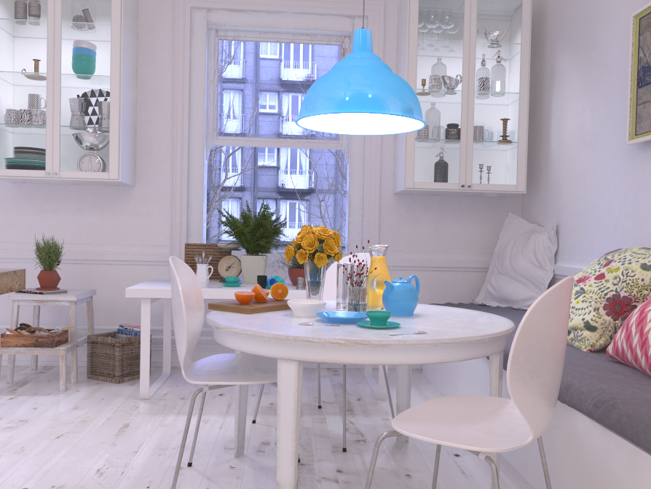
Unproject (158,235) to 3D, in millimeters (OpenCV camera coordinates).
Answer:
(-1156, -60, 4494)

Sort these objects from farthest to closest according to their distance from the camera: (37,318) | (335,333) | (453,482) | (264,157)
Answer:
(264,157)
(37,318)
(453,482)
(335,333)

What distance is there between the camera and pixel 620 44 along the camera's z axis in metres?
3.30

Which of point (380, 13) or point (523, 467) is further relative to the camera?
point (380, 13)

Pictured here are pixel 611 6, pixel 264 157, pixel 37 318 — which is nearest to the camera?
pixel 611 6

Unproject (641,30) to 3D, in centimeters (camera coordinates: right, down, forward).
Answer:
(147, -100, 299)

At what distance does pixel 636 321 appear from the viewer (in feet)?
7.15

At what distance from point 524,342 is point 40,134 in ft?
11.6

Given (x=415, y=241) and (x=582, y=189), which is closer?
(x=582, y=189)

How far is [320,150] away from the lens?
25.9 feet

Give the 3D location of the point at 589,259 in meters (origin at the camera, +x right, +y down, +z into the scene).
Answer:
(1.48, 0.09, 3.58)

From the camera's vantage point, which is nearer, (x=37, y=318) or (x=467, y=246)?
(x=37, y=318)

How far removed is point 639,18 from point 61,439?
10.7 feet

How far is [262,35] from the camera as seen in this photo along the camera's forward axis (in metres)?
4.64

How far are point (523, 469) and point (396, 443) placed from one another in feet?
1.98

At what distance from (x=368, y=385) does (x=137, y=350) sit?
4.81 ft

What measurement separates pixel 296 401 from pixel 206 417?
4.72ft

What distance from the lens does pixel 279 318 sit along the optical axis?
7.54 ft

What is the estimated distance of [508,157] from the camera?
4.23 metres

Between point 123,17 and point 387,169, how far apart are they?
77.9 inches

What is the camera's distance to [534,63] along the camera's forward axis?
4.49m

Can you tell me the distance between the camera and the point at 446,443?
1.50 metres

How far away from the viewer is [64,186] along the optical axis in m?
4.45
